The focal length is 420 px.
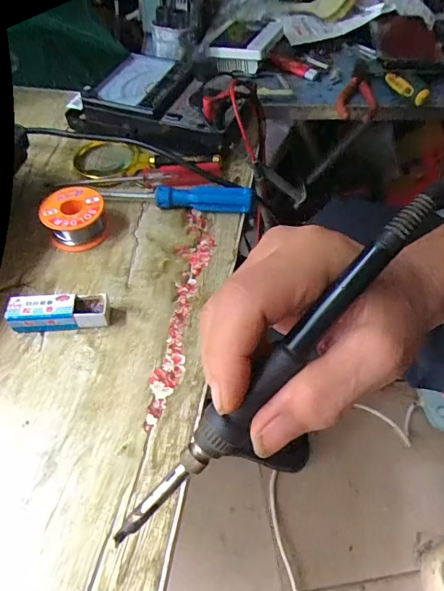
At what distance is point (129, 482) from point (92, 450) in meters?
0.033

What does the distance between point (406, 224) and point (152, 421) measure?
200 mm

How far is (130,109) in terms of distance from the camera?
43.5 cm

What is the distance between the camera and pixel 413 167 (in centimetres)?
80.5

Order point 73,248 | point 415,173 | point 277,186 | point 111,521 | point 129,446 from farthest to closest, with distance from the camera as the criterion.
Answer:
point 415,173 > point 277,186 > point 73,248 > point 129,446 > point 111,521

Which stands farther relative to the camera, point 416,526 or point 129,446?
point 416,526

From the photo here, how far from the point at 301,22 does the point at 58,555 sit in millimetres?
729

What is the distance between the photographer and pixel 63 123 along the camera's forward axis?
1.631ft

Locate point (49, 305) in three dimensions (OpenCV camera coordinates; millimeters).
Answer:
(-129, 7, 315)

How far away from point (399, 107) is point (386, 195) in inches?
14.25

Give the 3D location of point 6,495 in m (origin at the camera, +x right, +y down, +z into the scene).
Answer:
(-0.132, 0.122, 0.256)

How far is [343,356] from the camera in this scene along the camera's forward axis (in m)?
0.177

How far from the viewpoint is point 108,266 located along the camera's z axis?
14.24 inches

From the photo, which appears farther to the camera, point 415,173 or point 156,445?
point 415,173

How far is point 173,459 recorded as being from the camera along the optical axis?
0.268 metres

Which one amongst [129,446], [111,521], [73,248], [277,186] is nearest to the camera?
[111,521]

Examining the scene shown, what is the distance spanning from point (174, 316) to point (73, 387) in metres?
0.090

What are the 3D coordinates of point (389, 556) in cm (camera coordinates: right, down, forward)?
(25.9, 40.4, 64.9)

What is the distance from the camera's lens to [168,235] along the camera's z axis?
0.382 metres

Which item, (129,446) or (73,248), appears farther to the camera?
(73,248)

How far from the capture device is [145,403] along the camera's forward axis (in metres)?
0.289

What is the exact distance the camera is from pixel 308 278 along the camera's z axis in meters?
0.171

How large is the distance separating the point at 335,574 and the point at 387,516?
0.423 ft
